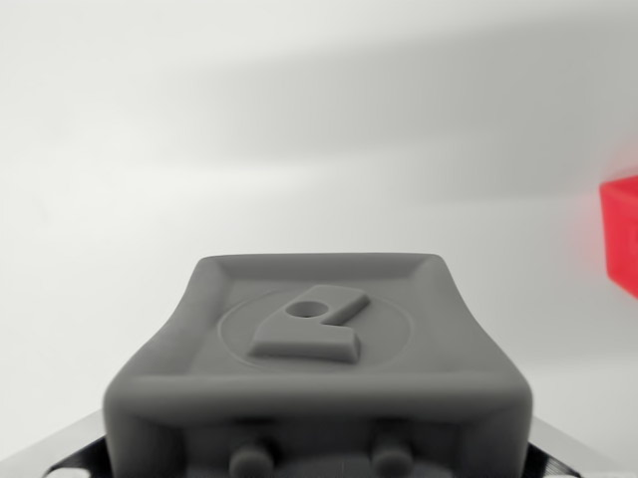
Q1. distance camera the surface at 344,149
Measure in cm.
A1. 25.9cm or so.

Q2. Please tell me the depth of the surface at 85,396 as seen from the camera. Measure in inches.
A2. 11.9in.

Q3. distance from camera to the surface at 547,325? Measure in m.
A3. The depth is 0.286m.

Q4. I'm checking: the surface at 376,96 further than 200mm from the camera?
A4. Yes

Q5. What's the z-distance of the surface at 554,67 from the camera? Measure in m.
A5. The camera is 0.247m from the surface at 554,67.

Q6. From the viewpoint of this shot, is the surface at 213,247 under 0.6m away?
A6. Yes

